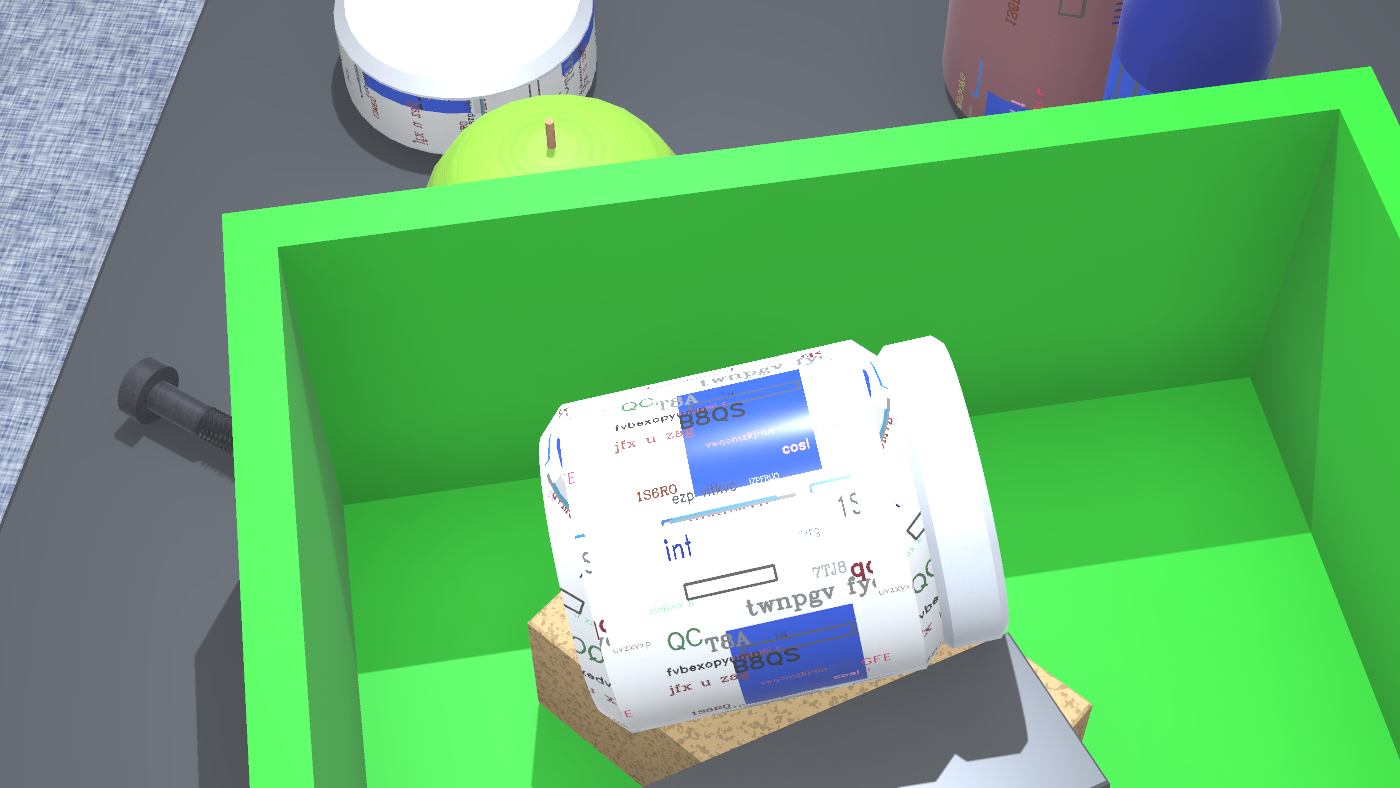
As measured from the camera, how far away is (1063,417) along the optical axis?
649 millimetres

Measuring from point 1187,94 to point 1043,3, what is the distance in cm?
10.2

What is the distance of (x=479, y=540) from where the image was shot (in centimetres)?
62.5

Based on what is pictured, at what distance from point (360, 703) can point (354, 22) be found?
0.233 meters

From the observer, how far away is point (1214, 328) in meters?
0.633

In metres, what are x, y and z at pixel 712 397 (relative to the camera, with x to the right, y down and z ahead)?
(0.003, 0.001, 0.480)

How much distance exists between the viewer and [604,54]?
0.743 meters

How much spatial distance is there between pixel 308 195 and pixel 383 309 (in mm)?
156

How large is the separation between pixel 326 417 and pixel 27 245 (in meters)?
1.190

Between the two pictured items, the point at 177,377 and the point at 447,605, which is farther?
the point at 177,377

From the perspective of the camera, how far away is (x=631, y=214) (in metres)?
0.550

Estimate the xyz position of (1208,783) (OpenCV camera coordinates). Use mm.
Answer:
(135, 104, 579)

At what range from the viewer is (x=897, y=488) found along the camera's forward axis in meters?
0.463

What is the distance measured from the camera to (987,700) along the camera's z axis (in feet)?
1.609

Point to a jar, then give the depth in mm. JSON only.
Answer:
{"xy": [770, 530], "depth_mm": 462}

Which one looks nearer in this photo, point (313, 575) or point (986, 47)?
point (313, 575)

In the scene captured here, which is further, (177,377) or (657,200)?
(177,377)

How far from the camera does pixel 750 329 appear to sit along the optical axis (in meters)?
0.597
